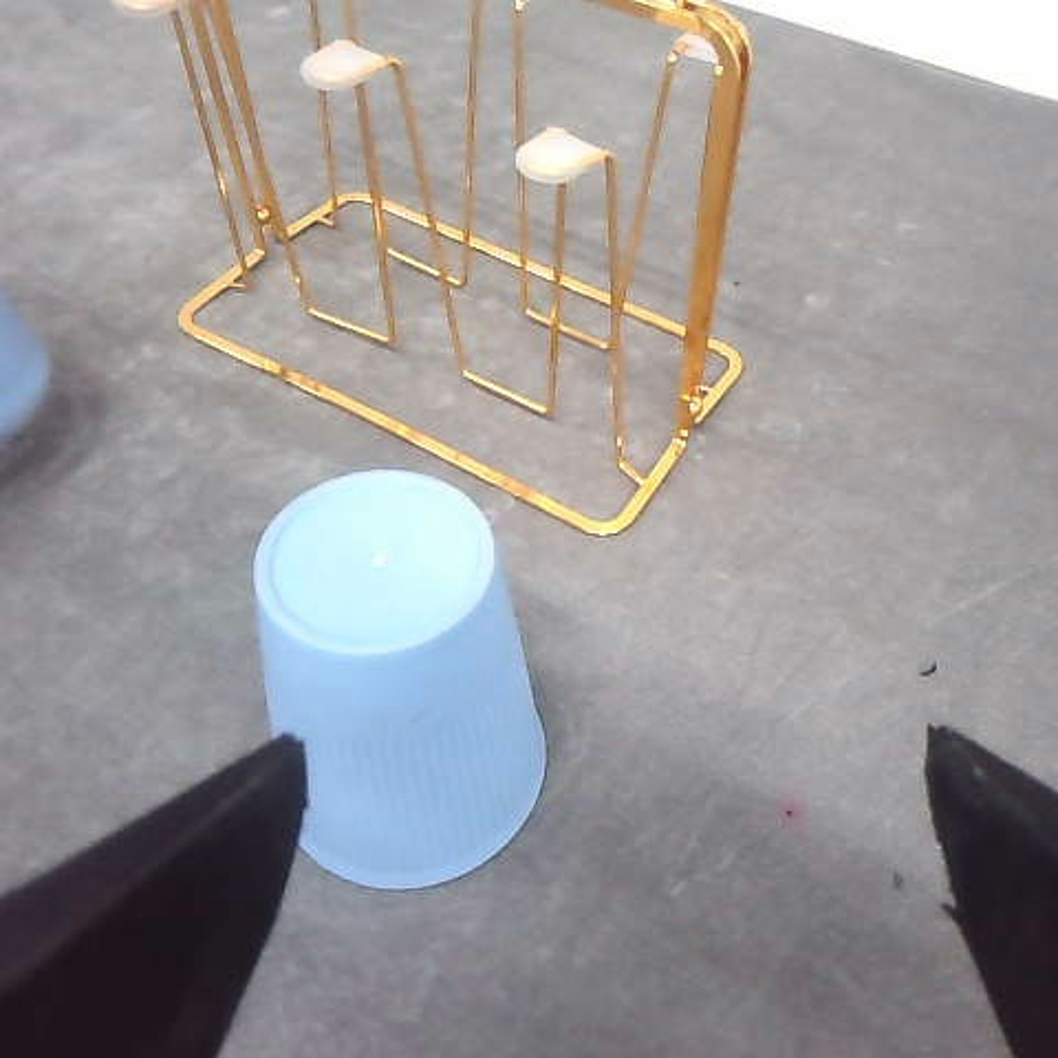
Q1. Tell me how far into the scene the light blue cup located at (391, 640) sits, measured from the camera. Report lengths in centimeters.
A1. Maybe 22.7 cm.

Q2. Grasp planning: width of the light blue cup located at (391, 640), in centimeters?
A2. Best guess: 6.5 cm.

